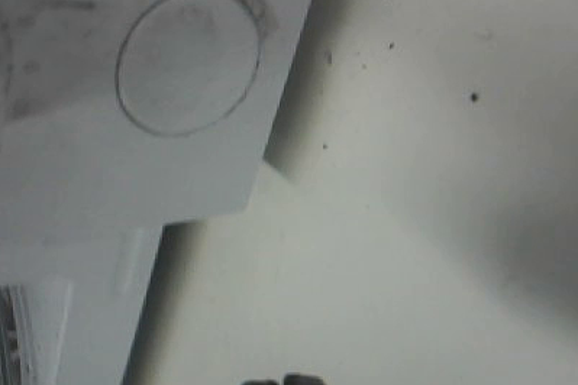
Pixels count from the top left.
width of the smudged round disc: 0.034 meters
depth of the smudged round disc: 0.158 meters
